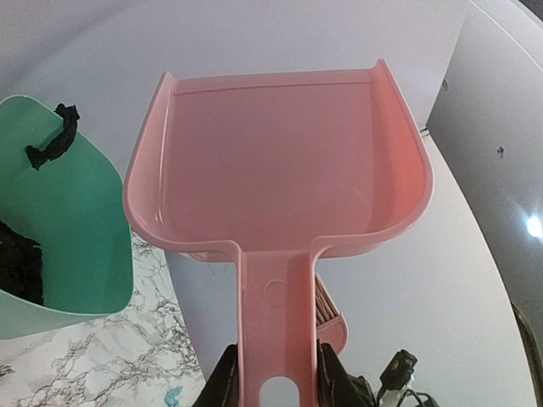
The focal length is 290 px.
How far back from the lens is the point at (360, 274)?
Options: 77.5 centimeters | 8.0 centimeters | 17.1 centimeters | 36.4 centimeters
77.5 centimeters
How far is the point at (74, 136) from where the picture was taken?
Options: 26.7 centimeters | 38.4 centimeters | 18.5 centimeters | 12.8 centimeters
26.7 centimeters
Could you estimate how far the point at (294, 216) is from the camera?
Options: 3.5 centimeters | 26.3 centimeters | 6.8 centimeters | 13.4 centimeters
13.4 centimeters
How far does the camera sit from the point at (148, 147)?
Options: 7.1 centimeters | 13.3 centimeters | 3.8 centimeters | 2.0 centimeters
13.3 centimeters
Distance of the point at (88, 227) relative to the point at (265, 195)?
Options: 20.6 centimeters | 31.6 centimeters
31.6 centimeters
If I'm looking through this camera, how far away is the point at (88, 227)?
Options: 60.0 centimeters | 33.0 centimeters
33.0 centimeters
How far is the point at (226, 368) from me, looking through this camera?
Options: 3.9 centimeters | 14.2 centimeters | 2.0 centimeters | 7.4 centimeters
7.4 centimeters
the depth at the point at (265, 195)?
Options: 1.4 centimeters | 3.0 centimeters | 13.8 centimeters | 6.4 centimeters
13.8 centimeters
